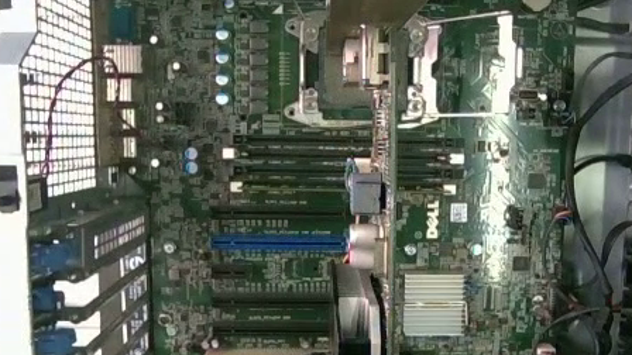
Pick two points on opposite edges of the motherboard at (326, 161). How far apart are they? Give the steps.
Physical size: about 29.4 cm
Edges: (123, 165), (560, 158)
Size in pixels = sqrt((560 - 123)^2 + (165 - 158)^2) = 437 px
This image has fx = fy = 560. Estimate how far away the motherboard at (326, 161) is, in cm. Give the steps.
Distance = focal length * physical size / size in pixels = 560 * 29.4 / 437 = 37.7 cm
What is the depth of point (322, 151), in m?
0.37
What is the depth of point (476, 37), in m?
0.37
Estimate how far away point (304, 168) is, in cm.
37.2
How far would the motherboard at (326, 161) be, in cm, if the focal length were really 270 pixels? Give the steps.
Distance = focal length * physical size / size in pixels = 270 * 29.4 / 437 = 18.2 cm
